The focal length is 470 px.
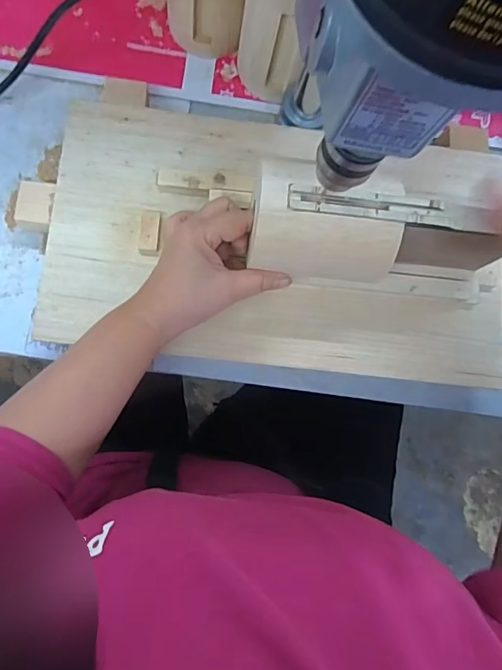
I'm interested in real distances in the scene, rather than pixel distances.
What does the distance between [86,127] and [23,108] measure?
0.08 m

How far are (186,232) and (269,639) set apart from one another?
0.786 ft

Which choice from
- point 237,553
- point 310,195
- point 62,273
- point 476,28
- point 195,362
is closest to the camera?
point 476,28

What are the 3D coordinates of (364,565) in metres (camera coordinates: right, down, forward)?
(0.057, 0.115, 0.239)

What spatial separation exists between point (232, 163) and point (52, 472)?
28.4cm

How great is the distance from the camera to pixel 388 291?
1.290 feet

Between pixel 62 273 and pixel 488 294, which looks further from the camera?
pixel 488 294

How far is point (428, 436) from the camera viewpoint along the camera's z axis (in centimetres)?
115.0

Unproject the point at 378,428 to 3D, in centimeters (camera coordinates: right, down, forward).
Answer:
(16.1, 11.8, 60.7)

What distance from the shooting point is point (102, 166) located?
1.271 ft

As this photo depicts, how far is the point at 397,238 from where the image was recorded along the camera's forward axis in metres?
0.32

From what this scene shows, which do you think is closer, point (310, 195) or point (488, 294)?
point (310, 195)

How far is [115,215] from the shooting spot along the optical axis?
384mm

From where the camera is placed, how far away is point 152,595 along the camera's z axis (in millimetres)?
194

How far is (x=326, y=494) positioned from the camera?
23.88 inches

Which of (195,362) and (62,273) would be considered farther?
(195,362)

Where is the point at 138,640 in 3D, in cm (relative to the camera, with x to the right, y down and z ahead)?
(-4.2, 11.4, 17.3)

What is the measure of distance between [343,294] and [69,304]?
0.742 feet

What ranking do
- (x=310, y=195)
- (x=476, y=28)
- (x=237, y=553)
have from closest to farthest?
(x=476, y=28), (x=237, y=553), (x=310, y=195)

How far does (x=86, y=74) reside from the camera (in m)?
0.43

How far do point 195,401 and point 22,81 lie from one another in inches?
29.99

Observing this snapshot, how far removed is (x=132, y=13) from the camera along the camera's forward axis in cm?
44.6

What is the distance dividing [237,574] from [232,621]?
24mm
